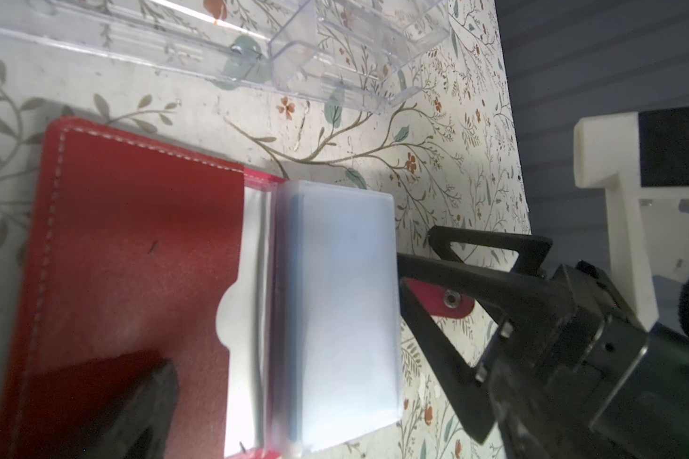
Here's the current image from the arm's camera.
Operator: How far is the red cover at 138,211 beyond where the jaws currently end, along the gripper axis? Use a full sentence.
Robot: Along the gripper's pointing direction, the red cover at 138,211 lies ahead of the fingertips by 2.1 cm.
Operator: To aim straight at the red cover at 138,211, how far up or down in the tool frame should the gripper travel? Use a full sentence.
Robot: To line the gripper up with the red cover at 138,211 in its own frame, it must move 4.1 cm up.
Operator: Must the jaws be moved left so they line up with the red cover at 138,211? True or false?
Robot: true
